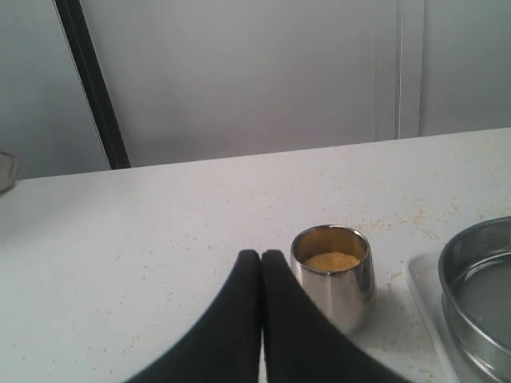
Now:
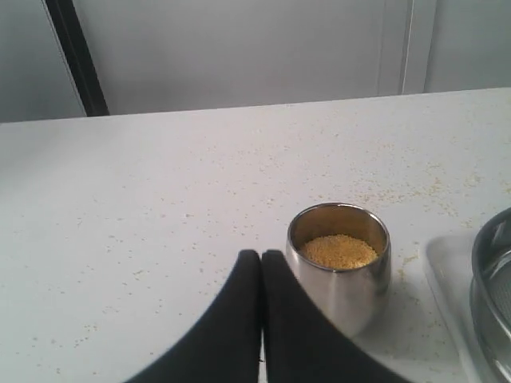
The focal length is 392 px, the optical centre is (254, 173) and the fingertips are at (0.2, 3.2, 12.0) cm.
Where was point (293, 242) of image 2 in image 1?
[296, 257]
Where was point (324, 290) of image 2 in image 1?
[322, 292]
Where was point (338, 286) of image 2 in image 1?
[333, 287]
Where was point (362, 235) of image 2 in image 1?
[351, 250]
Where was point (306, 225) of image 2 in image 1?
[306, 243]
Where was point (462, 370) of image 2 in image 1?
[436, 356]
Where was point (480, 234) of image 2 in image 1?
[445, 249]
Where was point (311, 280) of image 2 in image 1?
[311, 285]
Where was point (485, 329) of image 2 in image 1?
[454, 322]
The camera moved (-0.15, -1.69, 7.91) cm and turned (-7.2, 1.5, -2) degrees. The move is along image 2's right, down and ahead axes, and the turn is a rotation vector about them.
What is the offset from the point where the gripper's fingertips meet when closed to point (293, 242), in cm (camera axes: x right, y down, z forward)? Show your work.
Match in image 1: (296, 257)
Lens distortion: small
Without the rotation = (296, 257) rotated by (7.2, -1.5, 2) degrees = (283, 208)
Disparity in y = 208 − 242 = -34 px
Pixels from centre = 208 − 173 = 35 px
Depth = (focal length × move down − pixels from centre × move ahead) / disparity = (392 × (-1.69) − 35 × 7.91) / (-34) = (-662.48 − 276.85) / (-34) = -939.33 / (-34) = 27.6 cm
Right of the camera = (x − centre x) × depth / focal length = (293 − 254) × 27.6 / 392 = 2.7 cm
Down from the camera = (y − centre y) × depth / focal length = (242 − 173) × 27.6 / 392 = 4.9 cm
From the fingertips = (right, down, depth) − fingertips = (2.7, 4.9, 27.6) − (0.2, 3.2, 12.0) = (2.5, 1.7, 15.6) cm
Is that point where the fingertips would close? no
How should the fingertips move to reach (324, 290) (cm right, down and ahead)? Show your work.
Match in image 1: (322, 292)
Lens distortion: small
Without the rotation = (322, 292) rotated by (7.2, -1.5, 2) degrees = (306, 242)
Disparity in y = 242 − 290 = -48 px
Pixels from centre = 242 − 173 = 69 px
Depth = (focal length × move down − pixels from centre × move ahead) / disparity = (392 × (-1.69) − 69 × 7.91) / (-48) = (-662.48 − 545.79) / (-48) = -1208.27 / (-48) = 25.2 cm
Right of the camera = (x − centre x) × depth / focal length = (324 − 254) × 25.2 / 392 = 4.5 cm
Down from the camera = (y − centre y) × depth / focal length = (290 − 173) × 25.2 / 392 = 7.5 cm
From the fingertips = (right, down, depth) − fingertips = (4.5, 7.5, 25.2) − (0.2, 3.2, 12.0) = (4.3, 4.3, 13.2) cm
Is that point where the fingertips would close? no
